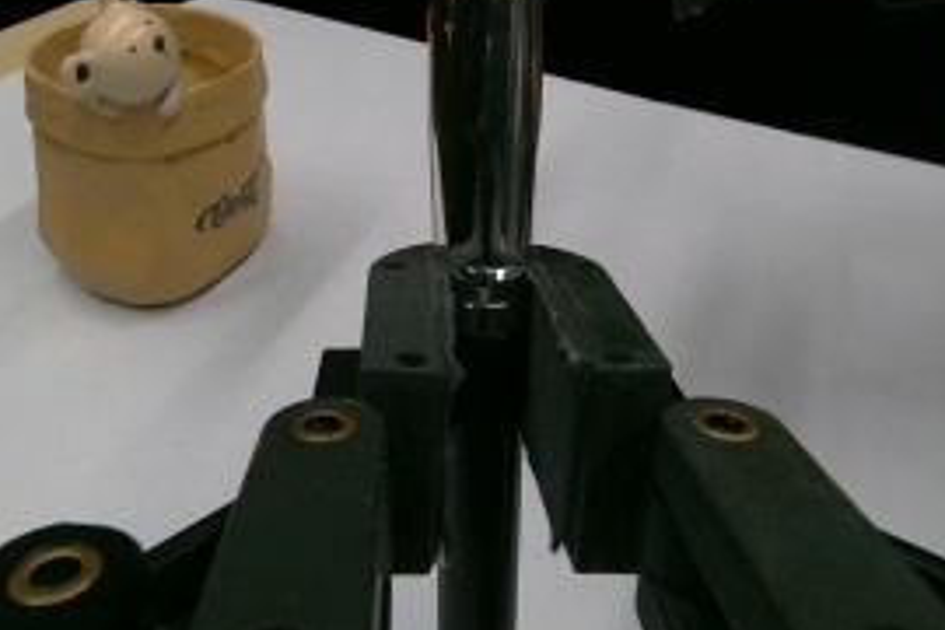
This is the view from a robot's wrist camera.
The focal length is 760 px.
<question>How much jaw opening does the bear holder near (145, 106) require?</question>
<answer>About 72 millimetres.</answer>
